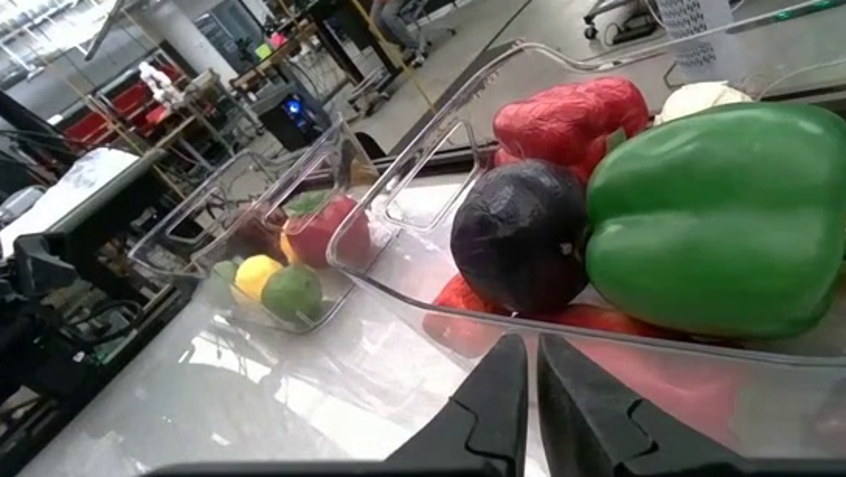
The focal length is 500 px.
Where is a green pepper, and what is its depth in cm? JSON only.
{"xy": [725, 222], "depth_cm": 14.7}
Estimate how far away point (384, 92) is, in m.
3.90
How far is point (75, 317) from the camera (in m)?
0.68
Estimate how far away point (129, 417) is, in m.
0.47
